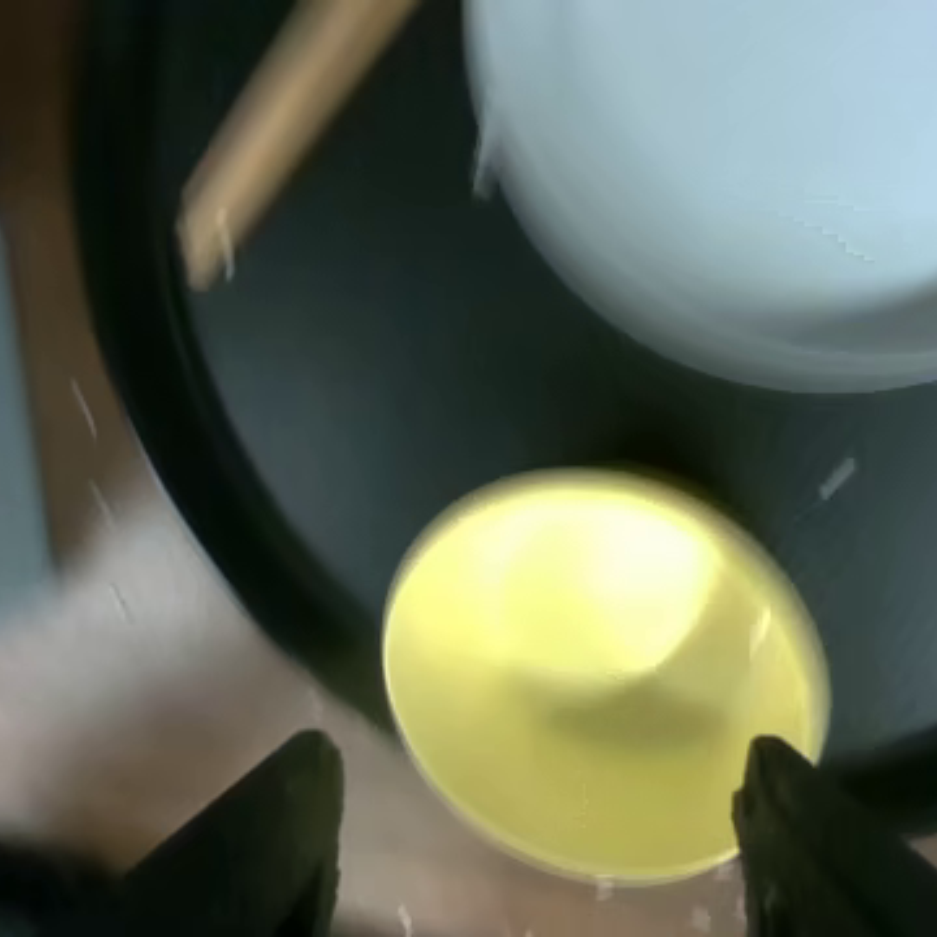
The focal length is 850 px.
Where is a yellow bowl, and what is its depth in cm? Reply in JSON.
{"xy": [602, 641], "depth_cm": 27.0}
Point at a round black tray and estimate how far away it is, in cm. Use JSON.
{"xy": [394, 373], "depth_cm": 27.0}
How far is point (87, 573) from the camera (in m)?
0.340
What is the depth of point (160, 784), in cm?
36.6
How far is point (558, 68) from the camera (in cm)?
22.0
